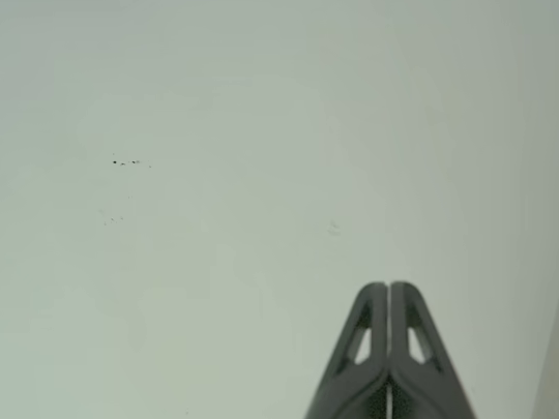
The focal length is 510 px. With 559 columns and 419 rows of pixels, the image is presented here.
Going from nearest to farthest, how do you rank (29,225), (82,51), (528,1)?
(528,1) → (82,51) → (29,225)

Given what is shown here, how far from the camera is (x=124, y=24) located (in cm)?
49.2

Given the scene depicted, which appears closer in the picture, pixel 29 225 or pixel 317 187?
pixel 317 187

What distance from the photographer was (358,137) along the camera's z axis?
0.483 metres

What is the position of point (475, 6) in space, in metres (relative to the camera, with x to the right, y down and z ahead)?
(0.168, -0.176, 0.432)

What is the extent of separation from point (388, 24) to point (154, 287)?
1.198 ft

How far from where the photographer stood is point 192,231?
54.9 cm

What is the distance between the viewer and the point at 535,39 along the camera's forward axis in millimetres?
433

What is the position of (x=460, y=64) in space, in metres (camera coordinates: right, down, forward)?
(0.161, -0.131, 0.449)

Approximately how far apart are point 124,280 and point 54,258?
0.254 feet

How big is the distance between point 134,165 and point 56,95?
0.089 metres

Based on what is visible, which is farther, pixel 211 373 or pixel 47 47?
pixel 211 373

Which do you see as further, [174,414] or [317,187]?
[174,414]

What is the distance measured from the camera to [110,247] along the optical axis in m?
0.577

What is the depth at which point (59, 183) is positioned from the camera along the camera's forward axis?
56.0cm

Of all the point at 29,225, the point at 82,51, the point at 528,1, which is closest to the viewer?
the point at 528,1

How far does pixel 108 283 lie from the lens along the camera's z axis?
0.597 metres

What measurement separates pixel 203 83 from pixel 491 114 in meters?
0.265

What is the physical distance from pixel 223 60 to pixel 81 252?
10.37 inches

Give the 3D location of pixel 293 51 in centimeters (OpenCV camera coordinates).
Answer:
(1.4, -13.8, 47.0)

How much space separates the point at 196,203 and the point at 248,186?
58 millimetres

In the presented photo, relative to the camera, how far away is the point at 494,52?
44.1 centimetres

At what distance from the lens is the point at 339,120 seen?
1.579ft
